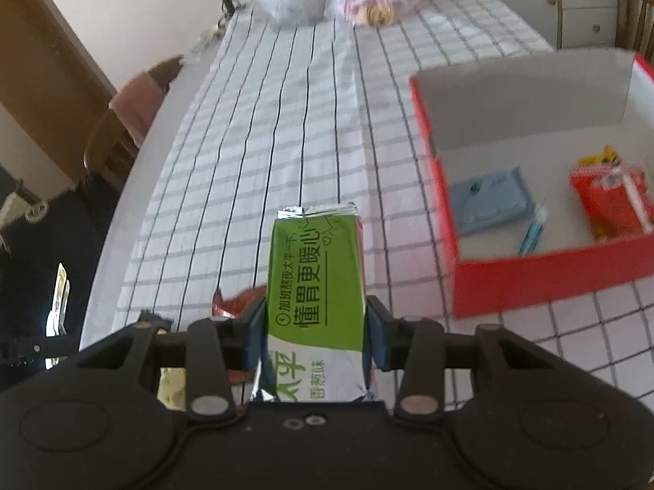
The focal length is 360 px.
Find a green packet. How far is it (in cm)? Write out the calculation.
Location: (315, 277)
Endpoints: (267, 304), (366, 302)
Size in the image = √((366 - 267)² + (304 - 302)²) = 99 px
Physical size ≈ 3.6 cm
Depth = focal length · physical size / size in the image = 360 · 3.6 / 99 = 13.1 cm
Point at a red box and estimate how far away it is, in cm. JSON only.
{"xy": [563, 268], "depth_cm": 19.3}
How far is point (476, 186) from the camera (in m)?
0.33
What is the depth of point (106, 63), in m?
1.12
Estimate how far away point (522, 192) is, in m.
0.30
